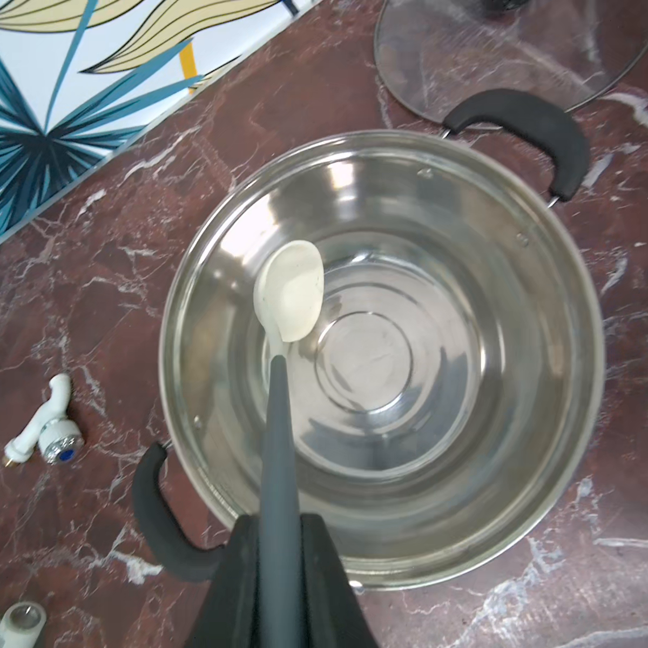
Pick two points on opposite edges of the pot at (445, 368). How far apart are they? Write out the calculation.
True span ~ 25.8 cm
Opposite edges: (180, 264), (587, 441)
Apparent span = sqrt((587 - 180)**2 + (441 - 264)**2) = 444 px
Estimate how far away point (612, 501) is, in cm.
25.6
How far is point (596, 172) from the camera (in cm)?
30.5
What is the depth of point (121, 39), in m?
0.42
